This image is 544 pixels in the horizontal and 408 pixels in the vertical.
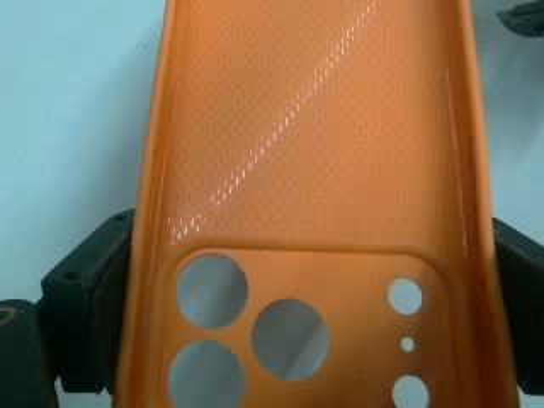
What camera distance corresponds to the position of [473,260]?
0.074m

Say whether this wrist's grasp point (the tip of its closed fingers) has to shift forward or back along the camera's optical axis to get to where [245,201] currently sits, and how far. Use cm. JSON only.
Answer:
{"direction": "back", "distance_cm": 3.3}

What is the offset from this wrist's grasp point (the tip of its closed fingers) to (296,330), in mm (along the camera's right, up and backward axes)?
(1, -41, -24)

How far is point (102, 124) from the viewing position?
0.504 feet

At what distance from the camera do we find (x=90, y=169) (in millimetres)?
149

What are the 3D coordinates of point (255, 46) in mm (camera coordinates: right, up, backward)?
(-4, 38, -88)

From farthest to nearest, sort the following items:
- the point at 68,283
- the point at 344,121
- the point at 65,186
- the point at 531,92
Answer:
the point at 531,92, the point at 65,186, the point at 344,121, the point at 68,283

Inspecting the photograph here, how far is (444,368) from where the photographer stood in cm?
7.1

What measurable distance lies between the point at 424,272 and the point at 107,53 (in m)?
0.159

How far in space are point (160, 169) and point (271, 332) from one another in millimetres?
82

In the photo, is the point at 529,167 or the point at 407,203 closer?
the point at 407,203

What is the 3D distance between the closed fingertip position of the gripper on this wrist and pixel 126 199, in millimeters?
75

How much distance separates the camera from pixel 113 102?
0.156m

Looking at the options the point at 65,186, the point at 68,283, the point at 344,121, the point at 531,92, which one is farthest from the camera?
the point at 531,92

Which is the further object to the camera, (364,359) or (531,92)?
(531,92)

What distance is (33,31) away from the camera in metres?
0.163

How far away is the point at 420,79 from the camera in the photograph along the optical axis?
0.083 metres

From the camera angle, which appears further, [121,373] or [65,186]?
[65,186]

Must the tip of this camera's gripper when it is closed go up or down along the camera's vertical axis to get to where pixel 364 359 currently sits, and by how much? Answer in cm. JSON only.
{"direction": "down", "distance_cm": 2.4}

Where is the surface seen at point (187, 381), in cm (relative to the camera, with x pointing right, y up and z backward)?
(-3.0, -6.4, -13.1)

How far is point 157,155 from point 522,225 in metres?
0.148

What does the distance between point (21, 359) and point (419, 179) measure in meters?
0.076

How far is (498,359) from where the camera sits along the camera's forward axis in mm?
66

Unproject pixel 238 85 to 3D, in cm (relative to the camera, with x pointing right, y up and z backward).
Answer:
(-0.8, 2.8, -8.6)

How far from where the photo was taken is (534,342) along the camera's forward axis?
0.061m

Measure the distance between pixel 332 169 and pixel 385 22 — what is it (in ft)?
0.130

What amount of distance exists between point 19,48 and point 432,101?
17.5 centimetres
